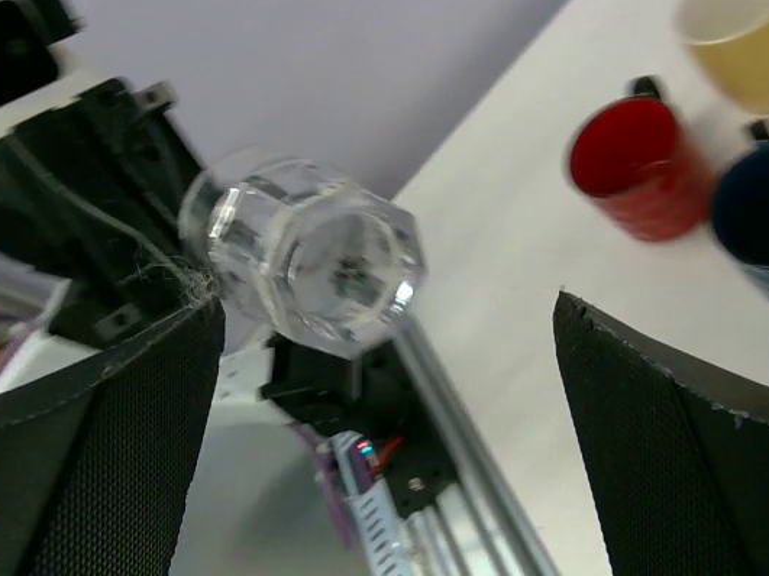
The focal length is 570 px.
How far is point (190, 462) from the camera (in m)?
0.123
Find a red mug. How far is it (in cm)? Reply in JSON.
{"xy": [636, 164], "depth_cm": 47.2}
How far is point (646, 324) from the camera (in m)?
0.425
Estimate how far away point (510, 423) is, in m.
0.465
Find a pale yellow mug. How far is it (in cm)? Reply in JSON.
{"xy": [762, 26], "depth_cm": 36.0}
